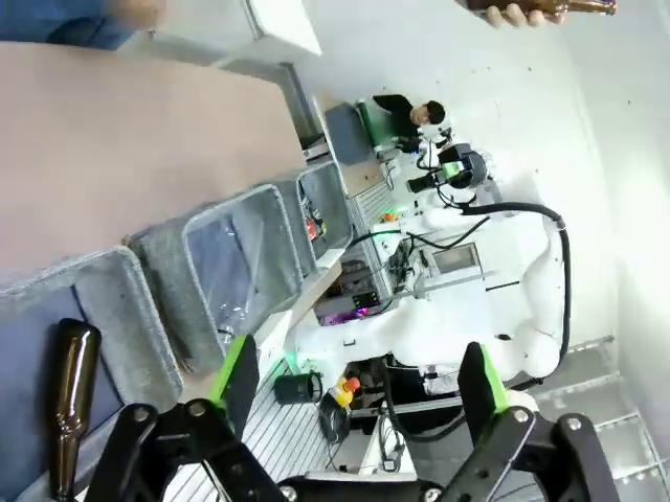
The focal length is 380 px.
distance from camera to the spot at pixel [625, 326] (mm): 2678
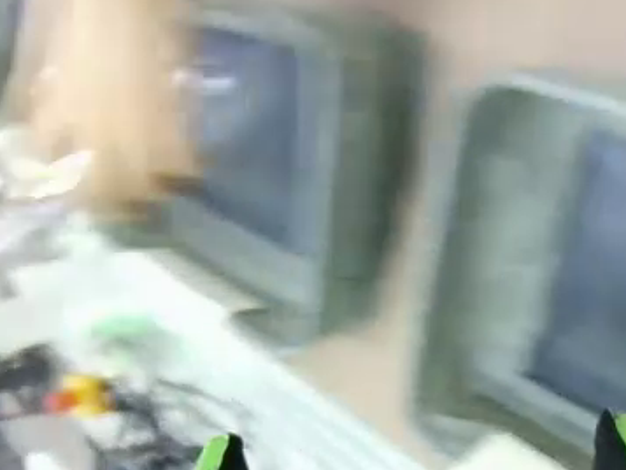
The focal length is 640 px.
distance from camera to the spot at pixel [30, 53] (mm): 784
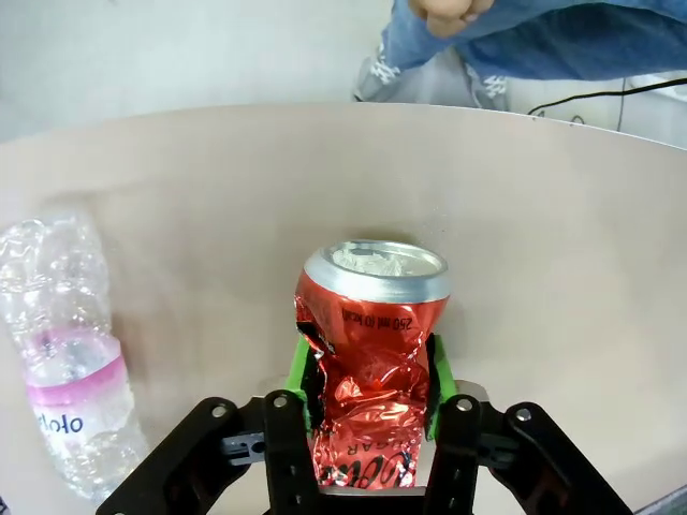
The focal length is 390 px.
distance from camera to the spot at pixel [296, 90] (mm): 840
